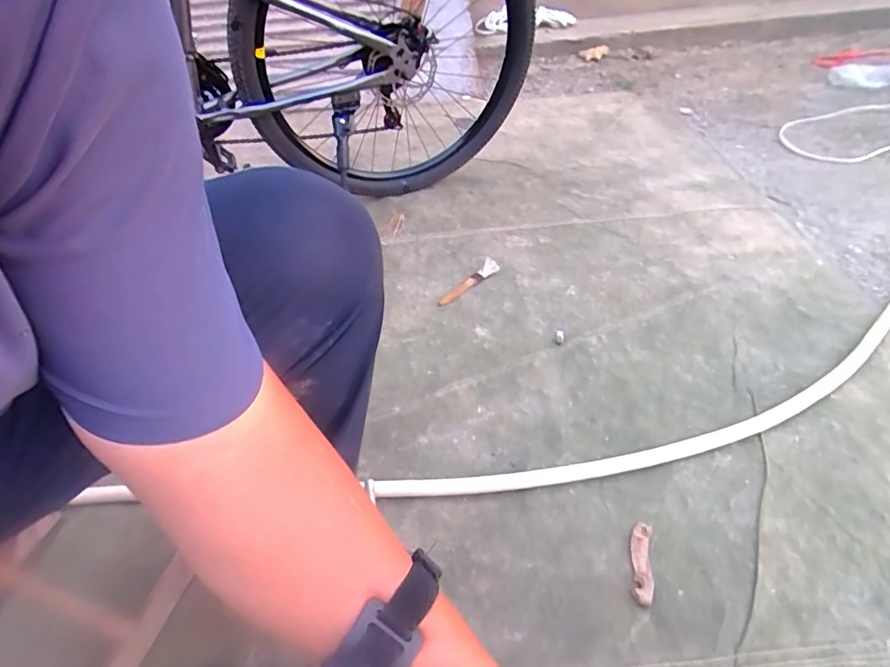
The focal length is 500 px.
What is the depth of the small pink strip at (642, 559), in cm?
59.6
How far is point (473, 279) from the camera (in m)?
0.992
